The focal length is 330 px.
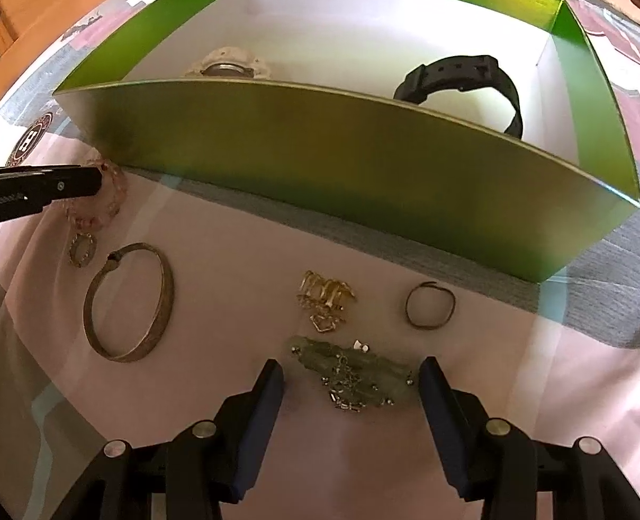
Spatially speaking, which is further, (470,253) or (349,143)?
(470,253)

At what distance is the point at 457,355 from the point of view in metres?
0.119

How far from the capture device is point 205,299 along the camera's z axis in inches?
5.54

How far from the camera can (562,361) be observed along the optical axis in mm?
110

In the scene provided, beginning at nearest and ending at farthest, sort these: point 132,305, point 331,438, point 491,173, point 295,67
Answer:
point 491,173, point 331,438, point 132,305, point 295,67

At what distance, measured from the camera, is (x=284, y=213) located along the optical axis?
15.3 cm

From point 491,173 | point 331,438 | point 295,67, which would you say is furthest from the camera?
point 295,67

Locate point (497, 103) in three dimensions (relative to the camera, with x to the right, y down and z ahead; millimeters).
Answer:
(114, -106, 175)

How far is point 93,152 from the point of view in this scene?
0.643 ft

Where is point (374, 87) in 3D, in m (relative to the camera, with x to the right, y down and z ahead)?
(0.032, -0.111, 0.186)

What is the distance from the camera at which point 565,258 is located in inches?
3.96

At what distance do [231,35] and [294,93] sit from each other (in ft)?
0.754

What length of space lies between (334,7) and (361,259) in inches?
9.25

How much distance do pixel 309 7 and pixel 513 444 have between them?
1.068ft

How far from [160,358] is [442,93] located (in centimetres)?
21.8

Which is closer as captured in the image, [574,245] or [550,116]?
[574,245]

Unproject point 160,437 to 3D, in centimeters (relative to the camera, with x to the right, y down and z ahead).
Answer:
(-7.3, 7.6, 11.7)

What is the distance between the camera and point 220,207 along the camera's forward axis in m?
0.160

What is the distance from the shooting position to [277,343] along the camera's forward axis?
0.425 ft

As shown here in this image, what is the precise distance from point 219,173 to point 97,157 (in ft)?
0.416

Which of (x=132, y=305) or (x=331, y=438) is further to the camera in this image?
(x=132, y=305)

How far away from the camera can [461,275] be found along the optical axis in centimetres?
13.2

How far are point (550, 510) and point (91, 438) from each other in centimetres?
22.3
